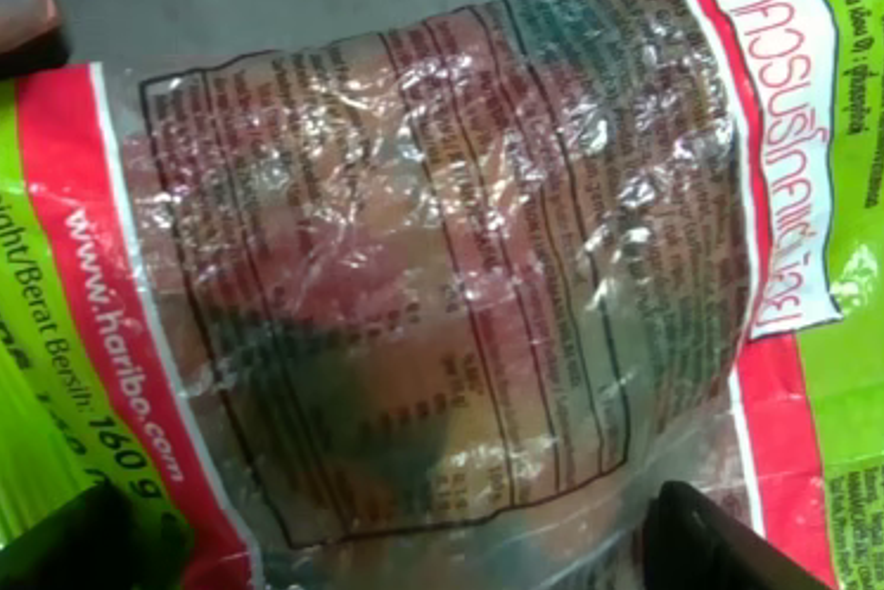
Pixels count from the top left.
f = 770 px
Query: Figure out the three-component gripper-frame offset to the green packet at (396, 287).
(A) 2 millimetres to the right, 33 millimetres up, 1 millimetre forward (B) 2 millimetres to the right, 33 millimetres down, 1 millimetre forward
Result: (A)
